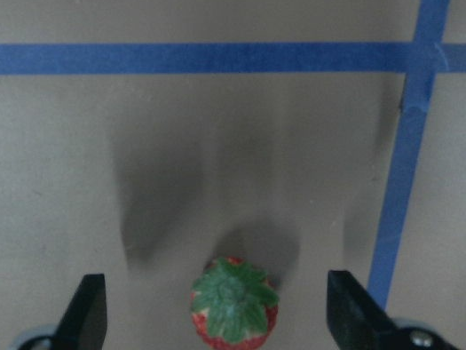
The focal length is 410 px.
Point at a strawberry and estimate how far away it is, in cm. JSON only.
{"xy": [233, 297], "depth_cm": 14.5}
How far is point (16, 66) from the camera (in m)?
0.143
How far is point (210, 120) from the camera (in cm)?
15.3
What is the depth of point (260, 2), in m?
0.140
